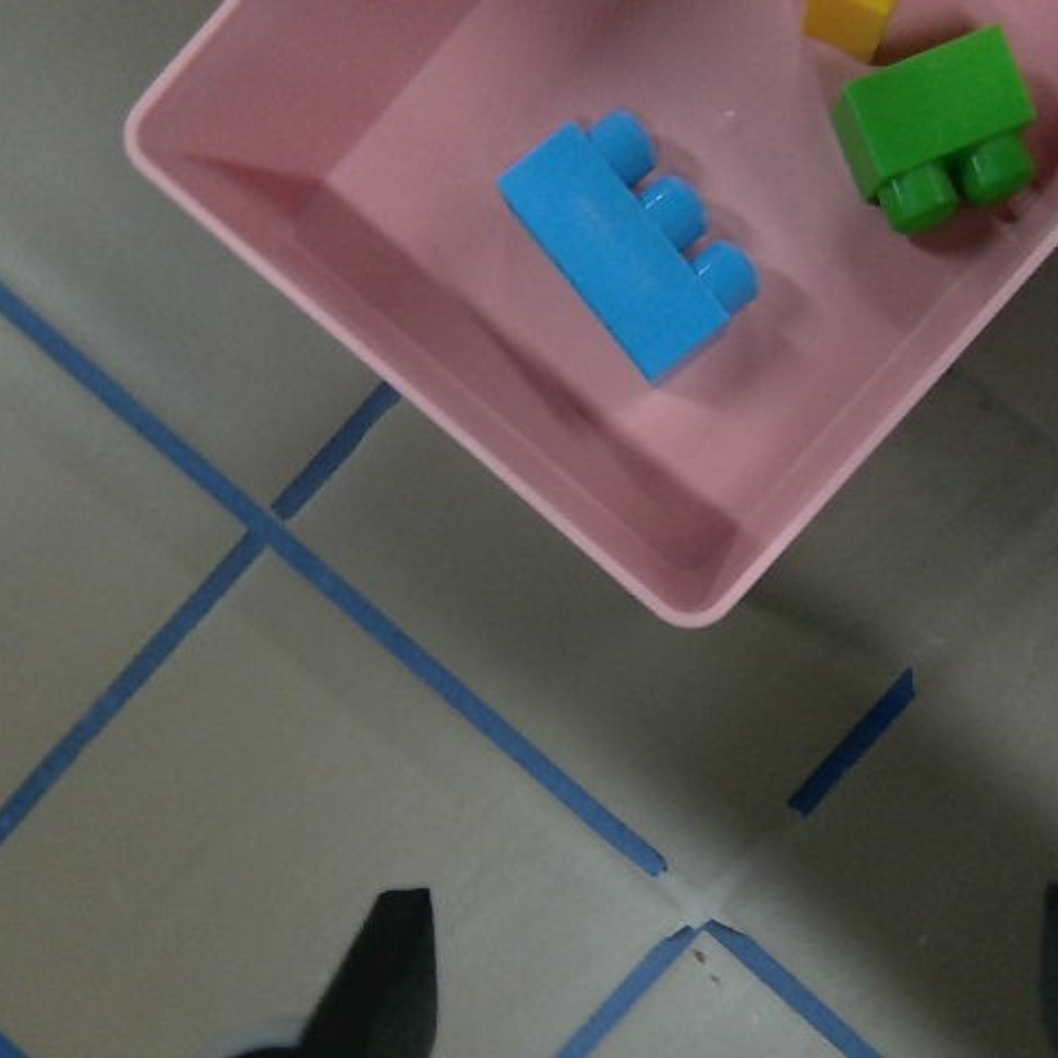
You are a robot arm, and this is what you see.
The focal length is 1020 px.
Do you know how wide the green block at pixel x=931, y=126 is?

6.8cm.

